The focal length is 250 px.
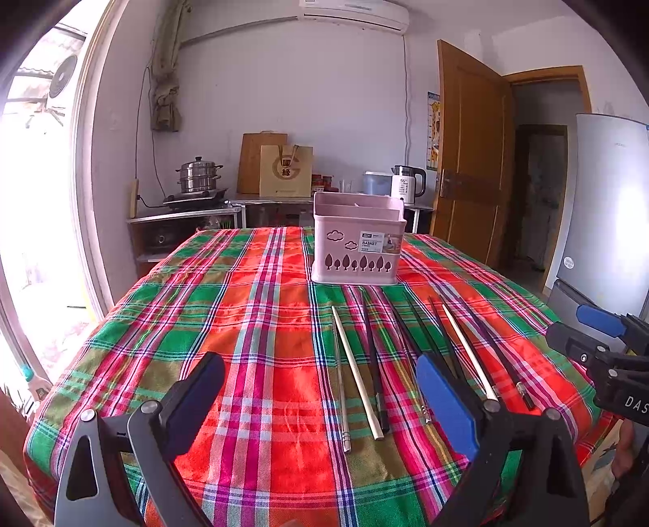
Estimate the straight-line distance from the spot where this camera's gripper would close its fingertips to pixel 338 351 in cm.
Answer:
13.2

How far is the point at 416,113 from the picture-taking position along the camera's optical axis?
4.917 ft

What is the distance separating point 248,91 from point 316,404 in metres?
1.913

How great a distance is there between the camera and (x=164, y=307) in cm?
31.0

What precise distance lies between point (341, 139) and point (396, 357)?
1712mm

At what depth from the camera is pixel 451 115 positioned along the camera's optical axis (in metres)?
1.136

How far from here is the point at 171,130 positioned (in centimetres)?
129.9

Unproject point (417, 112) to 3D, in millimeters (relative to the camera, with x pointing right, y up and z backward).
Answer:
(750, 1332, -1498)

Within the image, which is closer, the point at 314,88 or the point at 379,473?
the point at 379,473

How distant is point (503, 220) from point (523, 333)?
1.850 metres

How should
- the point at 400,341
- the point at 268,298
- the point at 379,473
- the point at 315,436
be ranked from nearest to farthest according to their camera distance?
the point at 379,473 < the point at 315,436 < the point at 400,341 < the point at 268,298

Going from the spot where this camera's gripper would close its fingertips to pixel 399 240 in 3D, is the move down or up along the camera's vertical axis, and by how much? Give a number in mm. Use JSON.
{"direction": "up", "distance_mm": 105}

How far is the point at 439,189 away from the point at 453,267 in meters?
1.102

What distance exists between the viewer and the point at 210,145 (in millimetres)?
1441

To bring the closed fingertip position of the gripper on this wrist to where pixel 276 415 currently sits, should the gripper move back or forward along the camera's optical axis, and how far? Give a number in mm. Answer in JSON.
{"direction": "forward", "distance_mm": 47}

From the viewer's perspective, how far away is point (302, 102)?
4.624ft

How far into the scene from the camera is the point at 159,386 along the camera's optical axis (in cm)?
18.6

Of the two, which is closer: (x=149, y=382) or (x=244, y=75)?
(x=149, y=382)

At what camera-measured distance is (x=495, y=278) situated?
44.7 cm

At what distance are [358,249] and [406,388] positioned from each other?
0.236 m

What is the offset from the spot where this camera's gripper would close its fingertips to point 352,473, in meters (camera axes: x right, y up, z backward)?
(0.022, -0.095, -0.004)

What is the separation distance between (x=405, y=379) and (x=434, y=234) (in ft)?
4.794

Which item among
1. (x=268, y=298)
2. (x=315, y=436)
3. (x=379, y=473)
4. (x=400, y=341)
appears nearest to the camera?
(x=379, y=473)

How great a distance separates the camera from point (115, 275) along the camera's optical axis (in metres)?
1.054

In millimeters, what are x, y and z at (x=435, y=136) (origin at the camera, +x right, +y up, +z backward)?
(912, 1183, -1591)

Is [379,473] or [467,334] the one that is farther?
[467,334]

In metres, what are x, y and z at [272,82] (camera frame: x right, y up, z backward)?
(-0.347, 1.421, -1.311)
